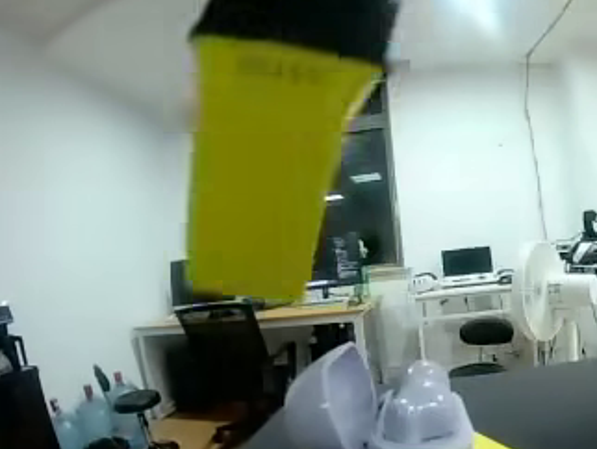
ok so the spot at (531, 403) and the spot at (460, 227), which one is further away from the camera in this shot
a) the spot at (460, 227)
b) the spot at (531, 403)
a
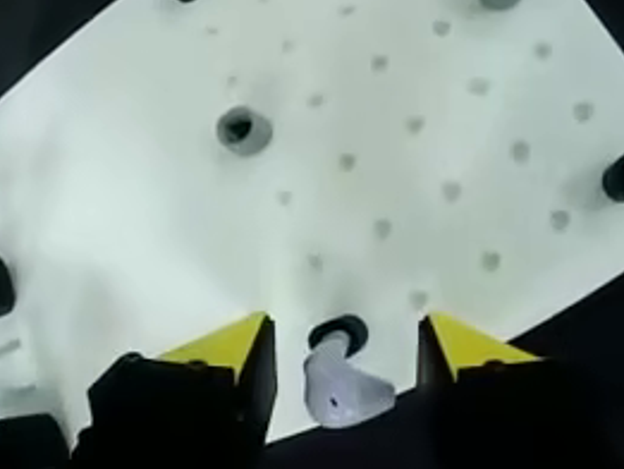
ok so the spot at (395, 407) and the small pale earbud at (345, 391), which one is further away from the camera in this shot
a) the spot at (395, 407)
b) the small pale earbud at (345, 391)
a
